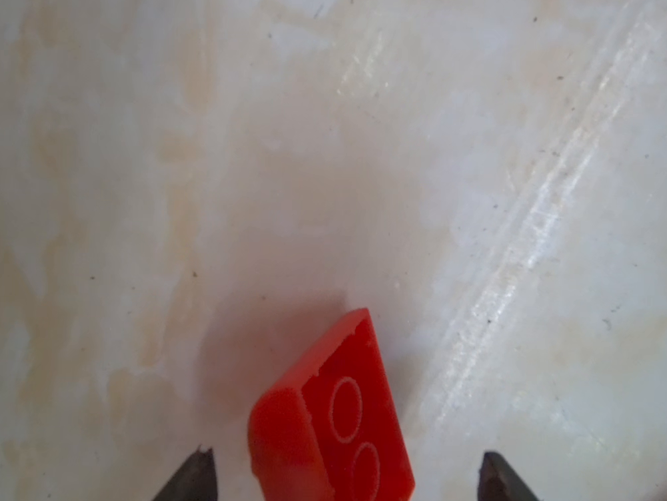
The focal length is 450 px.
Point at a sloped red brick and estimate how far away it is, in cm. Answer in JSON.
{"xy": [332, 471], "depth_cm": 8.9}
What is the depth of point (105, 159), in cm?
11.2
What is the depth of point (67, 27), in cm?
10.7
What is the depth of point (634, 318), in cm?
12.1
